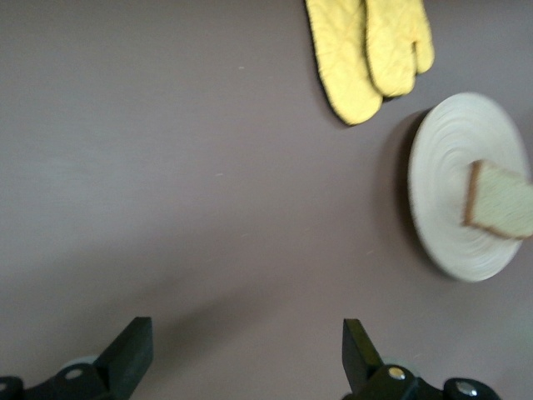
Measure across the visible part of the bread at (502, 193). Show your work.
Physical span ≈ 11.8 cm
Endpoints: (496, 235), (506, 169)
Span in the image = √((506 - 496)² + (235 - 169)²) = 67 px
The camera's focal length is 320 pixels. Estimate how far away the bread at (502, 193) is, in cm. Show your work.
Depth = focal length × physical span / span in the image = 320 × 11.8 / 67 = 56.4 cm
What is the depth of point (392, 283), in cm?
47.4
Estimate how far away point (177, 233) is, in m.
0.344
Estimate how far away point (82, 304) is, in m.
0.303
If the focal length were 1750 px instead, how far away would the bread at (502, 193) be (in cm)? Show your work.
Depth = focal length × physical span / span in the image = 1750 × 11.8 / 67 = 308.2 cm
